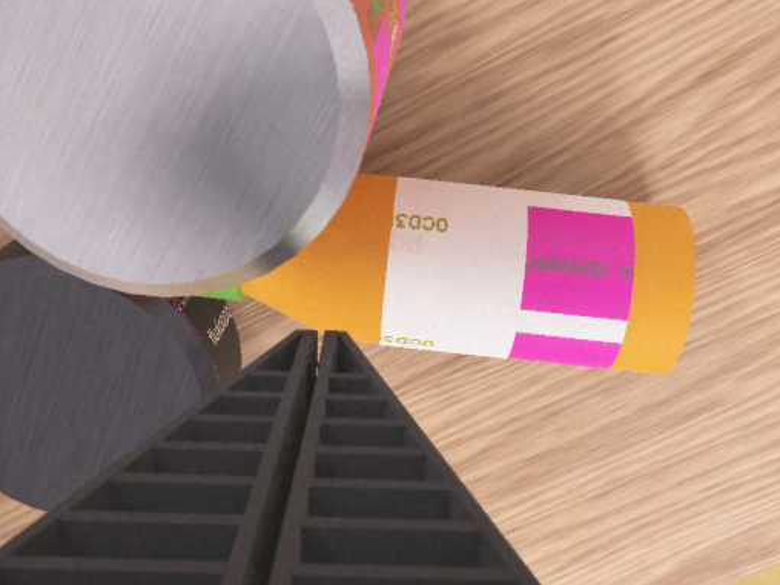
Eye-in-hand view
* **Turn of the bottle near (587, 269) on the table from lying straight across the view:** 5°
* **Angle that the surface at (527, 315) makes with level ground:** 3°
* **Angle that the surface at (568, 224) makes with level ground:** 60°
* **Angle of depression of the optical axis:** 65°
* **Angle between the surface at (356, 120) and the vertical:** 45°
